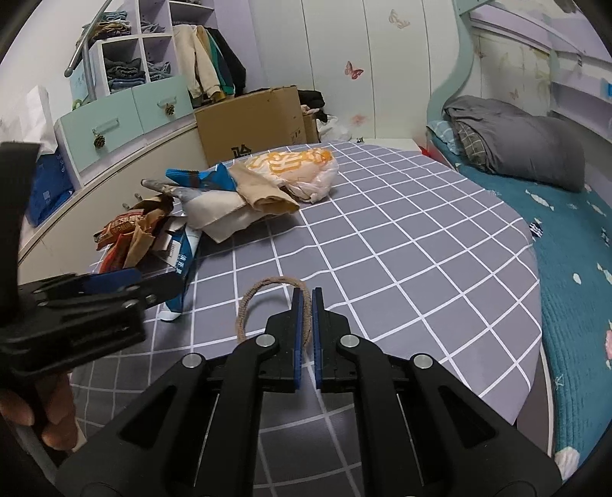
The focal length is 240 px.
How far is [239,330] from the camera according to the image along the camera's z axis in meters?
0.141

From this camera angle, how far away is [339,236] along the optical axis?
0.211m

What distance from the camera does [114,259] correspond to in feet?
0.567

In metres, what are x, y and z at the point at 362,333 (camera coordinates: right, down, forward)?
(0.034, 0.060, 0.133)

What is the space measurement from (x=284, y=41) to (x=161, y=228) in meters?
1.621

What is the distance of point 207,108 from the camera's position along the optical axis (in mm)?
911

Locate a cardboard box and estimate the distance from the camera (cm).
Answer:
(253, 122), 93.3 cm

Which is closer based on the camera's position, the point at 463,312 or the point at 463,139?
the point at 463,312

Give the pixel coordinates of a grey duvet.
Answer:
(516,138)

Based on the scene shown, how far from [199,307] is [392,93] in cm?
164.1

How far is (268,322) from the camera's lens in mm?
93

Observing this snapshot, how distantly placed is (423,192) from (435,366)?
232 millimetres

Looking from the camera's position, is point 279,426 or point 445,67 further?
point 445,67

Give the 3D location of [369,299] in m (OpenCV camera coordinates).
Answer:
(0.042, 0.043, 0.152)

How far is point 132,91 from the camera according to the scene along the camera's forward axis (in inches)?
25.94

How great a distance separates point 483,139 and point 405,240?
1.017m

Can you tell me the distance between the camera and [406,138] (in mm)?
1454

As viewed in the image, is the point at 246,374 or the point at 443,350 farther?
the point at 443,350

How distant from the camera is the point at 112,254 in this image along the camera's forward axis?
0.556 ft

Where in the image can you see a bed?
(574, 249)
